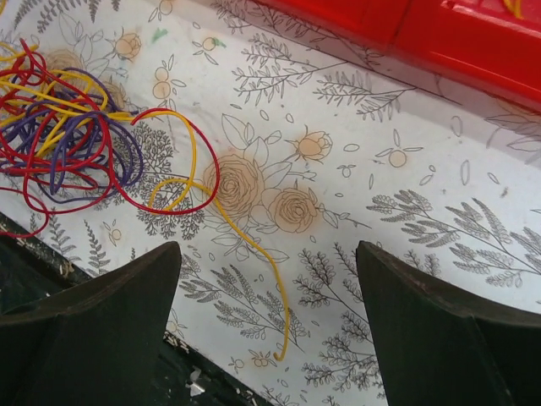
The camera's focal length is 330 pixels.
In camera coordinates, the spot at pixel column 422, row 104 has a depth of 17.6 cm.
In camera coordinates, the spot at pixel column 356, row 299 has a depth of 19.1 cm.
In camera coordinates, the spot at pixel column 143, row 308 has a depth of 10.5 cm.
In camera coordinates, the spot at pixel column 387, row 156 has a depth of 18.2 cm.
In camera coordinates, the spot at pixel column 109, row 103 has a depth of 21.7 cm.
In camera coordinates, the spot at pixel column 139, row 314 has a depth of 10.3 cm.
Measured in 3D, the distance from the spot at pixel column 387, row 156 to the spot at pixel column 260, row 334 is 13.1 cm.
